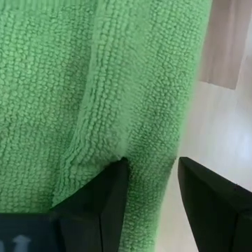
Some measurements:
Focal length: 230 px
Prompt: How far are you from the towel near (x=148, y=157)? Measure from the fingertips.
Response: 5 mm

